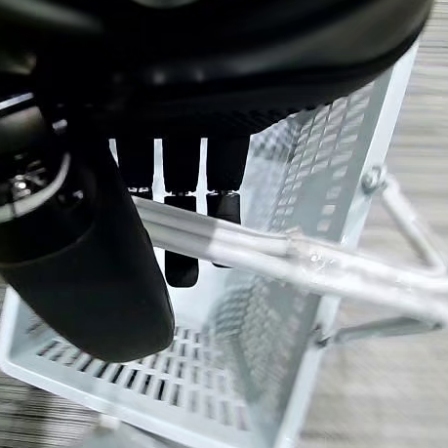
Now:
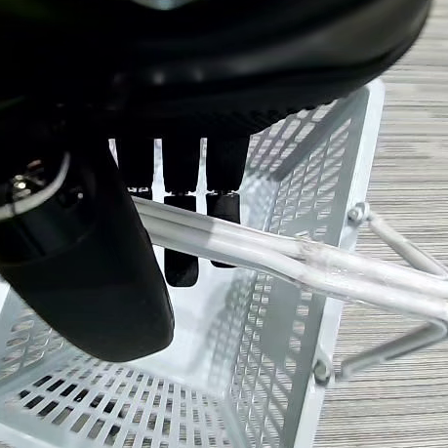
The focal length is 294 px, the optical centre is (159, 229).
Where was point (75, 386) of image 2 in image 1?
hidden
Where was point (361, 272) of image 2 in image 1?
moved
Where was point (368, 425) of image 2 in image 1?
[431, 426]
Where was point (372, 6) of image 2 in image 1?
on the gripper
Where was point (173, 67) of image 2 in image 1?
on the gripper
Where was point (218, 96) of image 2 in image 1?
on the gripper
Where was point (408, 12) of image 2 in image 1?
on the gripper
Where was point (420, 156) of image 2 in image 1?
out of view
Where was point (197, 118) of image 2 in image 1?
on the gripper
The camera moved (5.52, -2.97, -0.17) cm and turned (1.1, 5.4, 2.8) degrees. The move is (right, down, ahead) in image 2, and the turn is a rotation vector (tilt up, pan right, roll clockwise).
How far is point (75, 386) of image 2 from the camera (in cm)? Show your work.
Match in image 1: hidden, so can't triangulate
Depth ≈ 29.0 cm
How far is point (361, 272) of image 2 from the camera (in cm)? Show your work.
Match in image 1: it moved, so can't triangulate
Depth ≈ 10.0 cm
